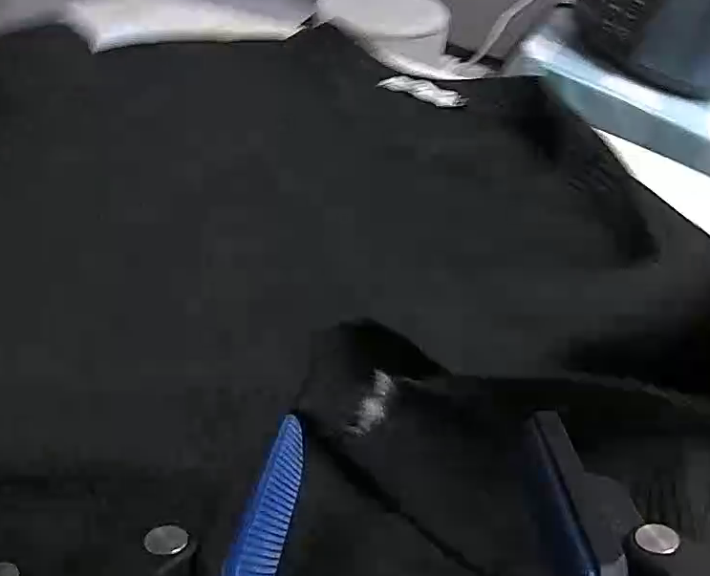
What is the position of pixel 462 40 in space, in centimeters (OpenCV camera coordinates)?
(30.4, -72.0, 157.2)

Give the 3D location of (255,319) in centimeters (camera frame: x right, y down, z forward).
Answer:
(-4.7, 1.5, 27.6)

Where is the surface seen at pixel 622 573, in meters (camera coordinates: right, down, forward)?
(0.036, 0.040, 0.068)

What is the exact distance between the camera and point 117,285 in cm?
27.9

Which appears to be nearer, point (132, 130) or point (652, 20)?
point (132, 130)

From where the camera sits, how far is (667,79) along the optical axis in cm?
74.0

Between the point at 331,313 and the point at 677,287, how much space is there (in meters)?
0.175

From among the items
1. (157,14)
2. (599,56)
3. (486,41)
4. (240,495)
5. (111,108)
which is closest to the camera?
(240,495)

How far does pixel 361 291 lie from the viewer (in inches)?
11.40

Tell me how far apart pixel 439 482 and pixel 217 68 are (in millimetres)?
340

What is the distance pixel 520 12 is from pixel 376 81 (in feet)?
4.082

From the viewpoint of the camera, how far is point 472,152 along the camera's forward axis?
1.243ft

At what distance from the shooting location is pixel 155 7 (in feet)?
1.851

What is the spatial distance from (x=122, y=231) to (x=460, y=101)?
261 mm

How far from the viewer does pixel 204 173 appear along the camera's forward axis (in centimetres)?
33.9

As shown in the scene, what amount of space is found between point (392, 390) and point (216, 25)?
17.65 inches

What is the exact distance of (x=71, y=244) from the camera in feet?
0.955

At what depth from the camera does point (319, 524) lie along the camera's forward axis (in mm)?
207

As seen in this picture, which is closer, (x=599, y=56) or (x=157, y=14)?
(x=157, y=14)

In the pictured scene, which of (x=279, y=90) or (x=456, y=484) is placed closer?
(x=456, y=484)

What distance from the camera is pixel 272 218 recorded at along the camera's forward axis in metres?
0.322

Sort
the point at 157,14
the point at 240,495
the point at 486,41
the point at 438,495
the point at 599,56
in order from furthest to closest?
the point at 486,41 → the point at 599,56 → the point at 157,14 → the point at 438,495 → the point at 240,495

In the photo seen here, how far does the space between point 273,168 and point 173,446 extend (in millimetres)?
187
